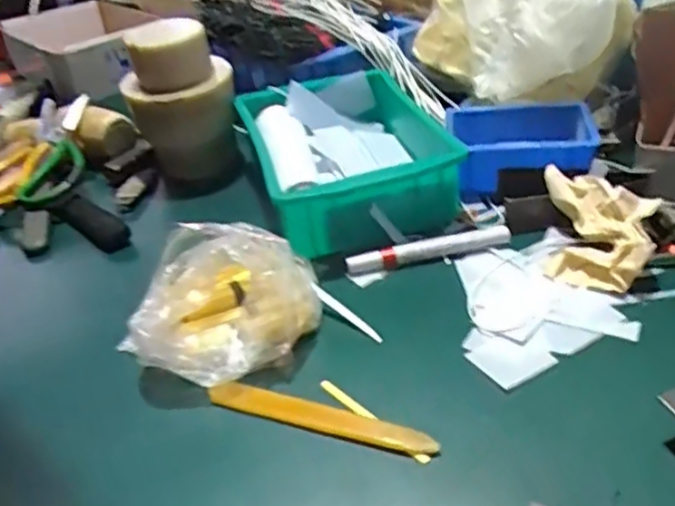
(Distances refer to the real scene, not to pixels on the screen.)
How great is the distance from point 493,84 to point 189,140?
0.325 metres

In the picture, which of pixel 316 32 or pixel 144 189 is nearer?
pixel 144 189

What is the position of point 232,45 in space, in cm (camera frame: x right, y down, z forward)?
(-11.4, -22.6, 72.5)

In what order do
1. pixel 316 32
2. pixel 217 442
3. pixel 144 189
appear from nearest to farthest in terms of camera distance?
pixel 217 442, pixel 144 189, pixel 316 32

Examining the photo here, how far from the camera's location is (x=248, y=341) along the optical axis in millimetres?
467

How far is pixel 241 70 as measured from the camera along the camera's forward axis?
2.485 ft

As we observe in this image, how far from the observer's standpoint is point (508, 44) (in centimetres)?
63.8

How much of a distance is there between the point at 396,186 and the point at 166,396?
24.9cm

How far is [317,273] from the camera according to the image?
0.560 m

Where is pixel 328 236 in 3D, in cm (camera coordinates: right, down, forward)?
(-0.7, -1.5, 58.1)

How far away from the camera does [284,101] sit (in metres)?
0.685

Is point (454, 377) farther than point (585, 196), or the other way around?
point (585, 196)

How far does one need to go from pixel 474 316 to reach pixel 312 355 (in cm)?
12.8

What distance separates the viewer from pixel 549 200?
1.871 feet

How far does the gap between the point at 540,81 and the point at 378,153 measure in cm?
18.6

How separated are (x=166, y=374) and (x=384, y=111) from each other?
1.257 feet

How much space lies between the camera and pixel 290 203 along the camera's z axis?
0.537 m

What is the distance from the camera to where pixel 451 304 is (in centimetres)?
51.4

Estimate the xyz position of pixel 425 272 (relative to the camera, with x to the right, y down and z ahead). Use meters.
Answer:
(0.075, 0.017, 0.558)

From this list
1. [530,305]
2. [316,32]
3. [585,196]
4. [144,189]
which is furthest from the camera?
[316,32]

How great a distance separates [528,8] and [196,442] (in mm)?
532

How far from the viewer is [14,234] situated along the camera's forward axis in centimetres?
66.0
